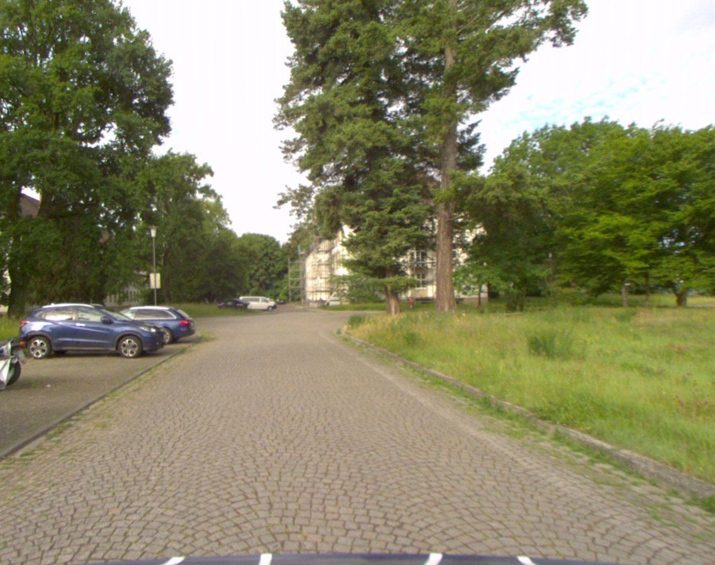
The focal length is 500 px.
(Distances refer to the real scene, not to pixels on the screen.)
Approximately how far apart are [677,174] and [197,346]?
27.3 m

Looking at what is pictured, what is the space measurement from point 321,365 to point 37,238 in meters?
24.5

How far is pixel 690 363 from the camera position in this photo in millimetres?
11243

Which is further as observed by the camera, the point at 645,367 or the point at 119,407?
the point at 645,367

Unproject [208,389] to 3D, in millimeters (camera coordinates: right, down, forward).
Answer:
(-2828, 1978, 8861)

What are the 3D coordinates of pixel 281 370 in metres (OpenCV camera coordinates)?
(-1.90, 2.08, 11.59)

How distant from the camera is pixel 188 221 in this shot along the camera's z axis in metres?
70.9

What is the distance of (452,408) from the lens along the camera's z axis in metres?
8.26

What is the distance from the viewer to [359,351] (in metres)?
16.3

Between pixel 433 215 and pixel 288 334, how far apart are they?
1180 cm

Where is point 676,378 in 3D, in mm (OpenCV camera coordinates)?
(5201, 1660, 9564)

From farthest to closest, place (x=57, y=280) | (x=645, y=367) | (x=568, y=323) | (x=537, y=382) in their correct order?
(x=57, y=280) > (x=568, y=323) > (x=645, y=367) > (x=537, y=382)

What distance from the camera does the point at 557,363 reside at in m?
10.6

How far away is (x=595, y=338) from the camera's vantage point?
14.2 m

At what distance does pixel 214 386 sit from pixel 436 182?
23.2 m

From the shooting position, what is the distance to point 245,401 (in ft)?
25.8

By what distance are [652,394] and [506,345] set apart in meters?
5.43

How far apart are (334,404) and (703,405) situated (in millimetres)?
4532

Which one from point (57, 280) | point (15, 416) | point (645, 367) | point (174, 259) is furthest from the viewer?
point (174, 259)

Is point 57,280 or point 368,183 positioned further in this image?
point 57,280

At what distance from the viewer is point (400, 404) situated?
823 cm

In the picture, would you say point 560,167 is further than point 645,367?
Yes

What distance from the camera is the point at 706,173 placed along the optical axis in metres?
37.5
